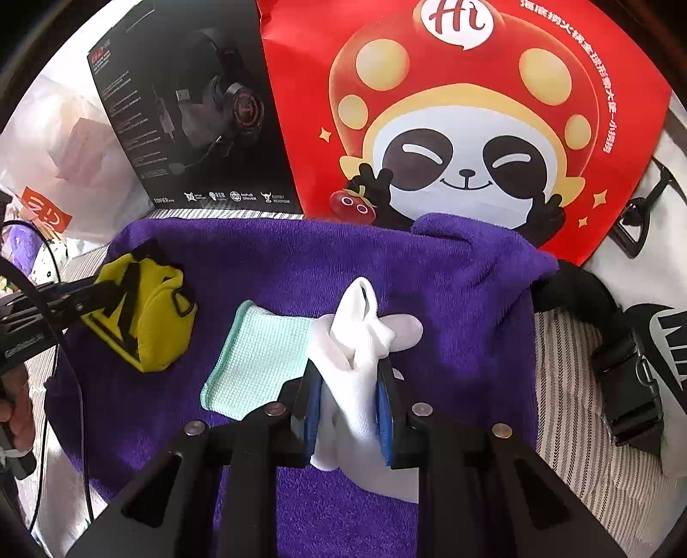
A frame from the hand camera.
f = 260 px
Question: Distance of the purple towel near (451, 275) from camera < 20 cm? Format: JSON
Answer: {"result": true}

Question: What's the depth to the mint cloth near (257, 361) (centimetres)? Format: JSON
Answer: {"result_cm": 13.0}

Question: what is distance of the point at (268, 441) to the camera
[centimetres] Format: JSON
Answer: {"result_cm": 6.2}

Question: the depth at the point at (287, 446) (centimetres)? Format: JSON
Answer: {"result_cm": 6.6}

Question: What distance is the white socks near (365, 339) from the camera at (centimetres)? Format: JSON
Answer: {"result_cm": 10.4}

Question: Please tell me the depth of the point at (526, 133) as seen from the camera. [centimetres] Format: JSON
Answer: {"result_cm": 9.0}

